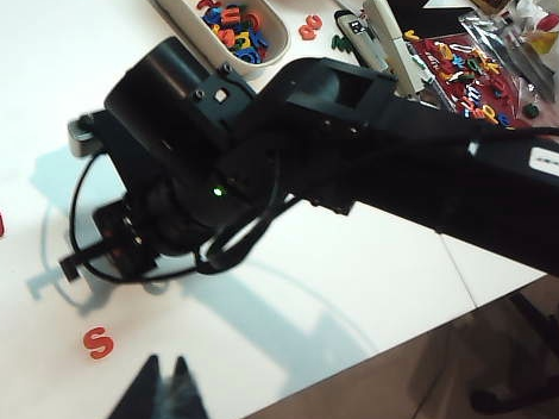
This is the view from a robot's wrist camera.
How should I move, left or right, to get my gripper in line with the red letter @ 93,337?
My answer: left.
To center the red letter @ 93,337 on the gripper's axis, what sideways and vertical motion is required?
The gripper should go 9.5 centimetres left and 25.9 centimetres down.
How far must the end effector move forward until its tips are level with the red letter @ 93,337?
About 24.9 centimetres along the axis.
